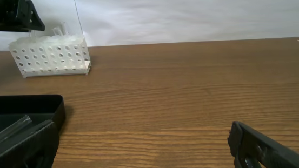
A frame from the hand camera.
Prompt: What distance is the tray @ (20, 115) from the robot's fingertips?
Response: About 35.3 centimetres

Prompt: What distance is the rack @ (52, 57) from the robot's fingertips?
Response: About 42.6 centimetres

